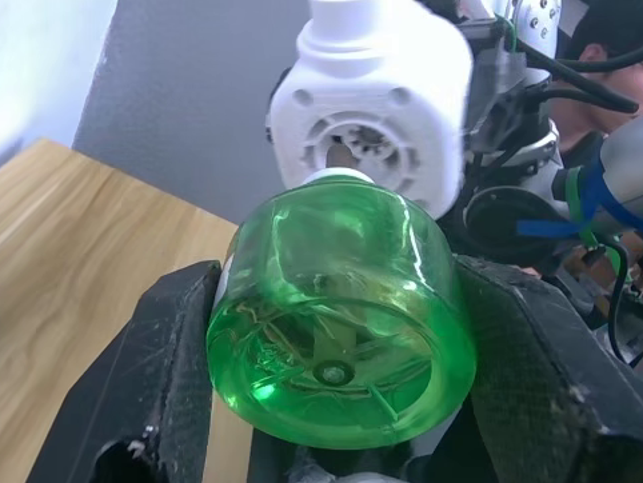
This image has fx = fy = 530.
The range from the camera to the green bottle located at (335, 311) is 8 cm.
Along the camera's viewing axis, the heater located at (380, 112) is 13 cm out.
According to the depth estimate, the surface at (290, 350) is 9 cm from the camera.
